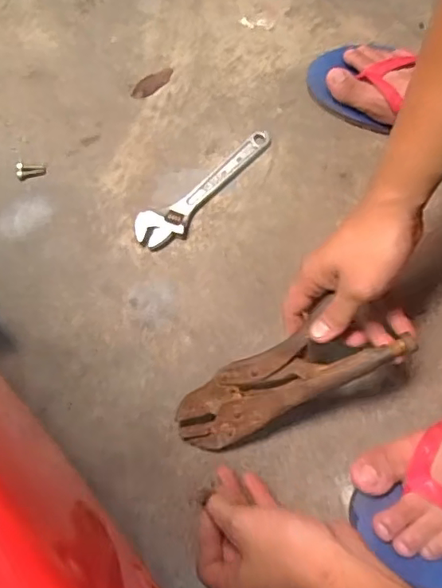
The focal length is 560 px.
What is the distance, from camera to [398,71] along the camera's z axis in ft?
2.09

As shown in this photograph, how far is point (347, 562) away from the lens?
15.71 inches

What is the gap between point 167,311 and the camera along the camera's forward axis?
589 mm

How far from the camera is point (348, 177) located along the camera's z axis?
25.42 inches

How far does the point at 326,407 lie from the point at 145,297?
0.21 m

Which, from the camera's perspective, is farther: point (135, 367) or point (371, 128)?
point (371, 128)

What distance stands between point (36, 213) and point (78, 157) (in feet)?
0.28

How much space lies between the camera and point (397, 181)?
42.8 cm

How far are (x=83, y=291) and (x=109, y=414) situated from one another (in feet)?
0.42

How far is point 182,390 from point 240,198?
0.721 ft

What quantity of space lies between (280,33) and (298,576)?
601mm

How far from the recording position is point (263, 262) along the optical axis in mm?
607

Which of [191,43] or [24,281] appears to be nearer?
[24,281]

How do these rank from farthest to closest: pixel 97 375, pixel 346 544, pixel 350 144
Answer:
pixel 350 144, pixel 97 375, pixel 346 544

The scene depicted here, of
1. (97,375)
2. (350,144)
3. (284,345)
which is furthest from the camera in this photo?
(350,144)

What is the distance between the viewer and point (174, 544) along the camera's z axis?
526 millimetres

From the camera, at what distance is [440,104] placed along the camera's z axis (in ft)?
1.28

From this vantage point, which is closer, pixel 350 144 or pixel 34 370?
pixel 34 370

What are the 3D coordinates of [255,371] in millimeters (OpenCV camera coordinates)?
(30, 68, 522)

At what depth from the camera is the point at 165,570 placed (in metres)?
0.52

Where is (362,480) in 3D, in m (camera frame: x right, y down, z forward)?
(0.123, 0.162, 0.529)

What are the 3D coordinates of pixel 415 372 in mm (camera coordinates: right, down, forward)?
(190, 75, 586)

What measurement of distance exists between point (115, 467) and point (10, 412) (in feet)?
1.01
